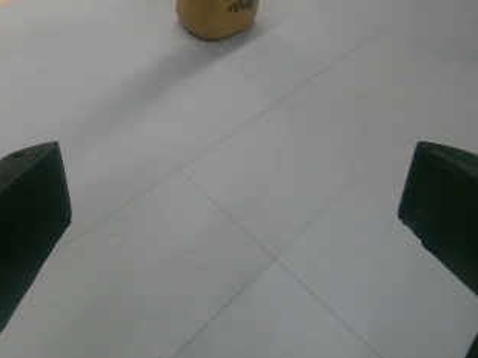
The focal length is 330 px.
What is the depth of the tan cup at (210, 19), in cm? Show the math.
Real span ≈ 7.3 cm
Opposite edges: (180, 19), (252, 19)
Span in the image = 252 - 180 = 72 px
Distance from the camera = focal length · real span / span in the image = 330 · 7.3 / 72 = 33.5 cm
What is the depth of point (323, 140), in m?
0.27
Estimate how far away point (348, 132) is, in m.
0.28
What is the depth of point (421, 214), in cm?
8.1
